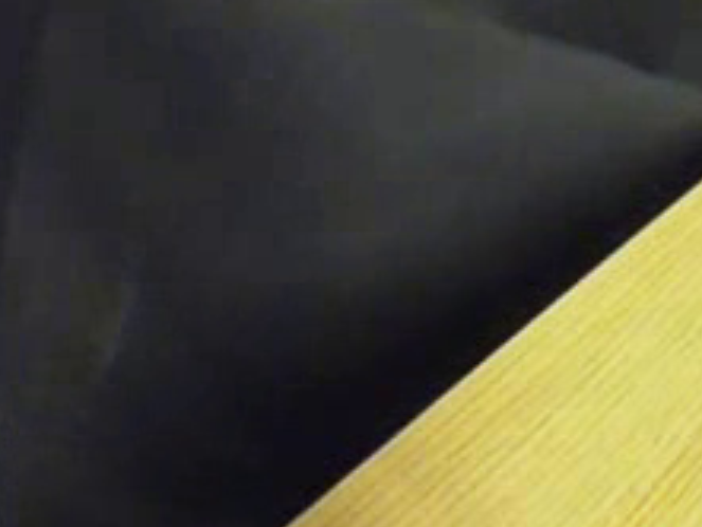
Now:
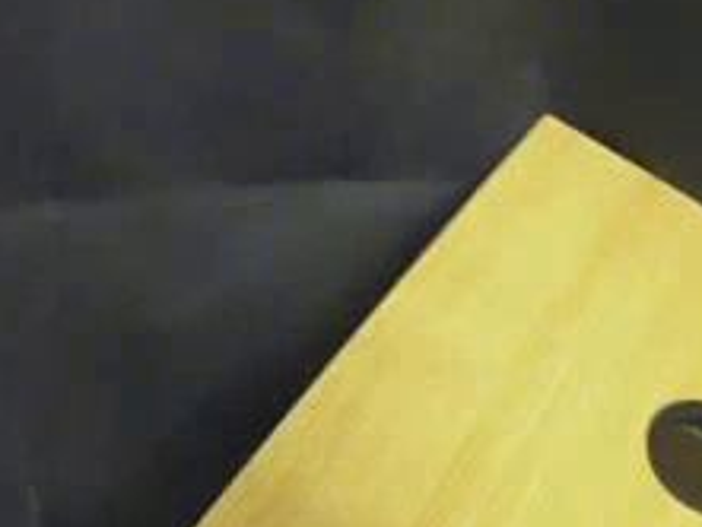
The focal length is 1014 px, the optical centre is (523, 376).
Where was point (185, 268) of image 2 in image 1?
[417, 106]
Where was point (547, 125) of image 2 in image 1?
out of view
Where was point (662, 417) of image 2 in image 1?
out of view
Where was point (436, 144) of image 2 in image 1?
out of view
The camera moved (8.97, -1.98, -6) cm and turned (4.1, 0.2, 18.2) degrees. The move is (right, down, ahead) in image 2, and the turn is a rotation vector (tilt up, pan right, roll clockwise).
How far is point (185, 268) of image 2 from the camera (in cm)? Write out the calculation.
In image 1: (417, 106)
Lens distortion: too large to triangulate
Estimated depth ≈ 49.7 cm
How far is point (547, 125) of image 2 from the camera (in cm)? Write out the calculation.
In image 1: out of view, so can't triangulate
Estimated depth ≈ 52.8 cm
